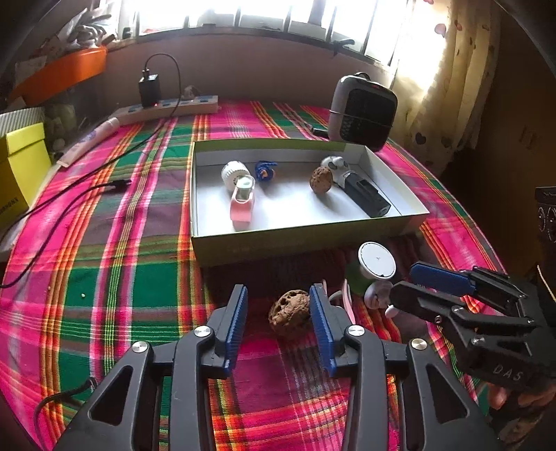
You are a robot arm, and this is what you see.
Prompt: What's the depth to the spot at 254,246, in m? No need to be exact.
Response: 0.15 m

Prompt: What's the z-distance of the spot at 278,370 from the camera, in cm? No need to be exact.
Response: 11 cm

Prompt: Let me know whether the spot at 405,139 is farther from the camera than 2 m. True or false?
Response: False

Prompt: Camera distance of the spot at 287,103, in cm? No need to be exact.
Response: 51 cm

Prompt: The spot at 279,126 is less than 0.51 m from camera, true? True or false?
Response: True

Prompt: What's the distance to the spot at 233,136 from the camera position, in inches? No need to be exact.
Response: 12 in

